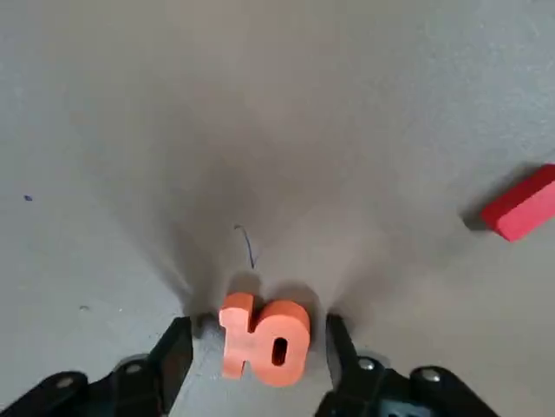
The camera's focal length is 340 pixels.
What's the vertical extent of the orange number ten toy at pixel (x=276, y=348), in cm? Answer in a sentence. The orange number ten toy at pixel (x=276, y=348) stands 1.5 centimetres high.
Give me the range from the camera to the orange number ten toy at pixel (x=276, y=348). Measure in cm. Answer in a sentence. The picture puts the orange number ten toy at pixel (x=276, y=348) at a depth of 14.8 centimetres.
